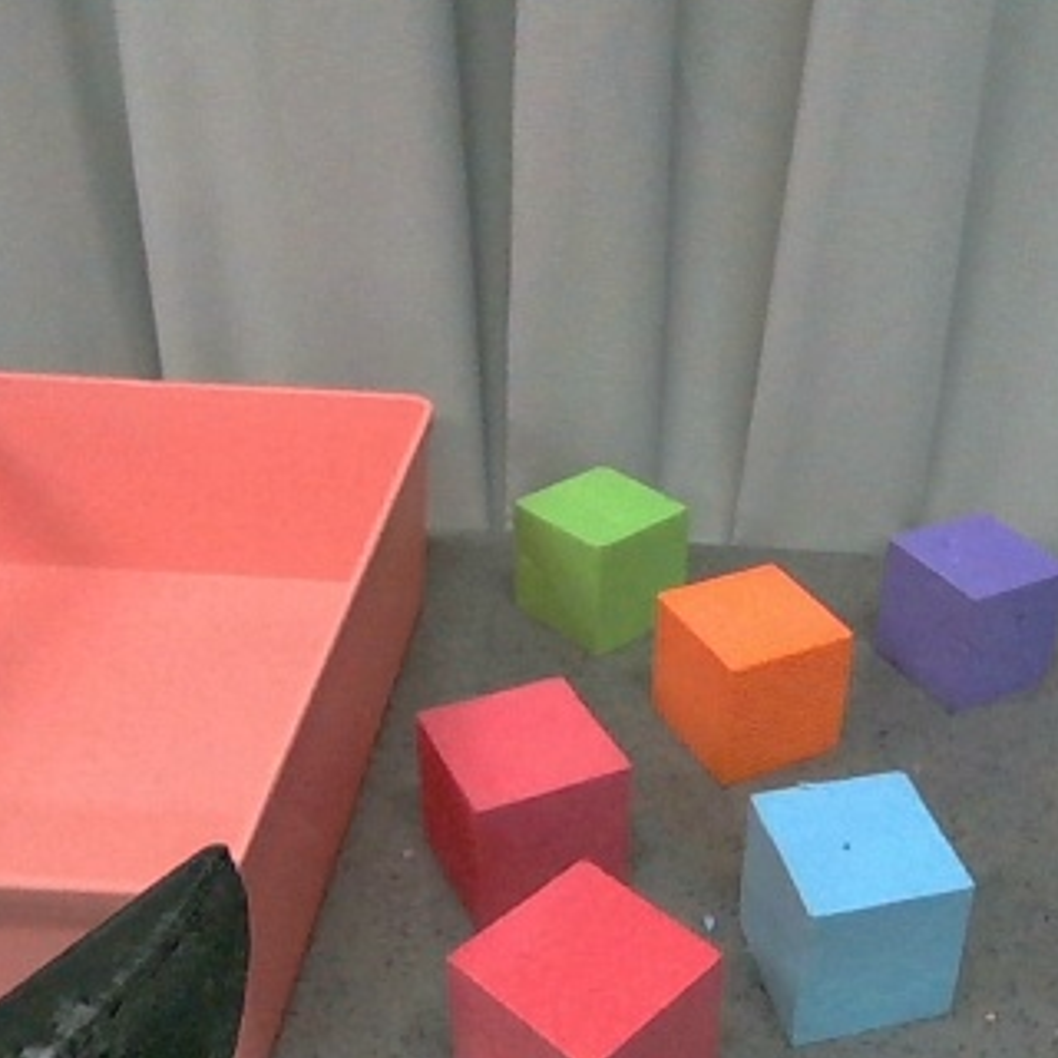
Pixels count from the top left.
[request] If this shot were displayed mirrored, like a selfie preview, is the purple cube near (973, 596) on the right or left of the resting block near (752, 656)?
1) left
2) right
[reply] 1
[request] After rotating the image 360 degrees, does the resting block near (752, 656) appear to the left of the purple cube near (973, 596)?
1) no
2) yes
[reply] 2
